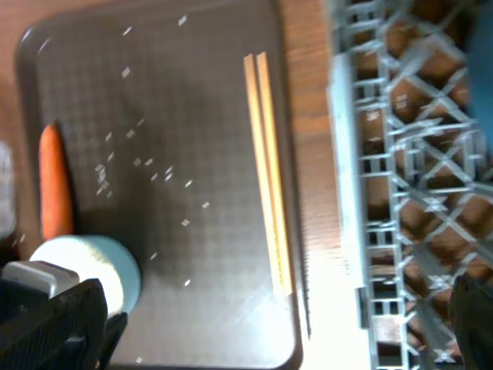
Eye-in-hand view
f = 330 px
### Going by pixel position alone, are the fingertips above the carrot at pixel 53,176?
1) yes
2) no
2) no

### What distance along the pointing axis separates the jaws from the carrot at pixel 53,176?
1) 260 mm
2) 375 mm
1) 260 mm

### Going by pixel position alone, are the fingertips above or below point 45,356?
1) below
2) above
2) above

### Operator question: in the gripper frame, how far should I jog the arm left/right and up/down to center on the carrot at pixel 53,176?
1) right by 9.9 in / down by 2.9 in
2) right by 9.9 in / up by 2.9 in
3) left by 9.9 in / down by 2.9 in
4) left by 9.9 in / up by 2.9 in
3) left by 9.9 in / down by 2.9 in

